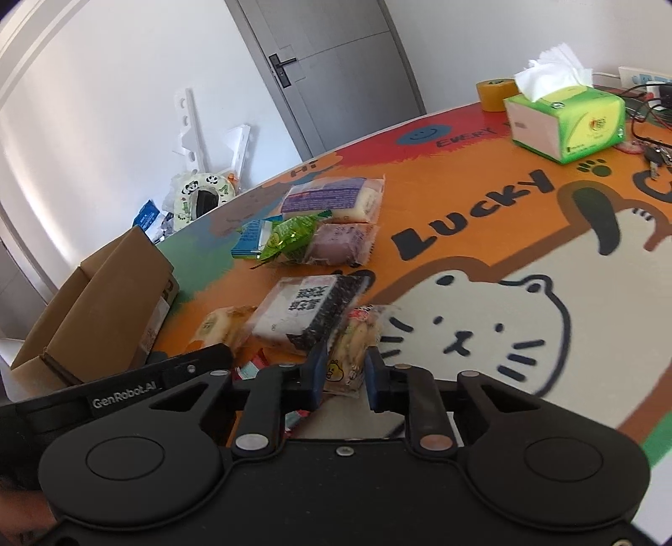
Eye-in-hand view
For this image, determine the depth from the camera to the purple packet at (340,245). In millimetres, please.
243 millimetres from the camera.
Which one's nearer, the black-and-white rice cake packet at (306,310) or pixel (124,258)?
Should be the black-and-white rice cake packet at (306,310).
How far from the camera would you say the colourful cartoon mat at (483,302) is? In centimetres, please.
17.7 centimetres or so.
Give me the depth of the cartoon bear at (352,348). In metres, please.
Roughly 0.140 metres.
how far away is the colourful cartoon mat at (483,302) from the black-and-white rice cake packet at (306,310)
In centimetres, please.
About 10.5 centimetres apart.
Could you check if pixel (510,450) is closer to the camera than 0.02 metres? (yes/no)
no
